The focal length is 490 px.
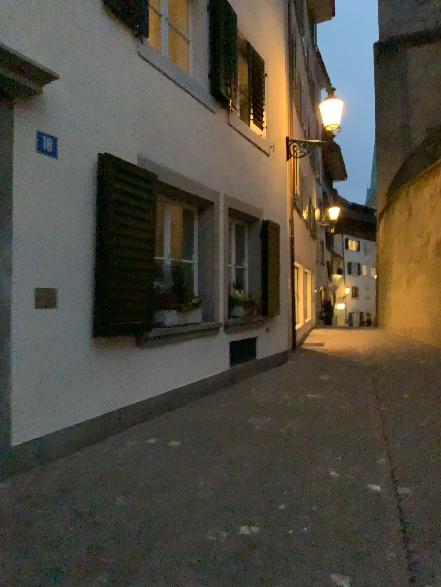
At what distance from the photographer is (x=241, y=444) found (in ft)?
13.3

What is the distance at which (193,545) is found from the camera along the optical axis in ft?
8.20

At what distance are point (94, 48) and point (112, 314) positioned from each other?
7.28 ft

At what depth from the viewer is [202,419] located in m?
4.70

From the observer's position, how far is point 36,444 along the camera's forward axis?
3.46 m

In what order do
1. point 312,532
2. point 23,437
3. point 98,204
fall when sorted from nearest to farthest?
1. point 312,532
2. point 23,437
3. point 98,204

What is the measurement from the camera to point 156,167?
4.92 m

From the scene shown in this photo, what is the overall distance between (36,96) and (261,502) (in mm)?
3103

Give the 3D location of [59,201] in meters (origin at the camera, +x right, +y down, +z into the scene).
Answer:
(-1.20, -0.64, 3.66)

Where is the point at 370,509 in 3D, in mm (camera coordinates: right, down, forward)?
(921, 1363, 3000)

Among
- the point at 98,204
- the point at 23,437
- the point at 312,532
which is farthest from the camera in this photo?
the point at 98,204

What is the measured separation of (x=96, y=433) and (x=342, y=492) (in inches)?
78.5

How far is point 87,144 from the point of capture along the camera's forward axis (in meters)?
3.94

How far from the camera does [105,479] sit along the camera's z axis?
324 cm

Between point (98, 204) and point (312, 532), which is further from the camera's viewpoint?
point (98, 204)

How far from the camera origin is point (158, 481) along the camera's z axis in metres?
3.25

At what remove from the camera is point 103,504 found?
2.89 metres

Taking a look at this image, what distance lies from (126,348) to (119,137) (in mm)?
1903

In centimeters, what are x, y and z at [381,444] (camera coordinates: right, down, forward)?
(137, 134, 414)

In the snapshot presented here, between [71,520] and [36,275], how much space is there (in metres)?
1.64

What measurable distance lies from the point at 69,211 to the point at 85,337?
1013 mm

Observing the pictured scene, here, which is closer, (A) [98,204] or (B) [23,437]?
(B) [23,437]
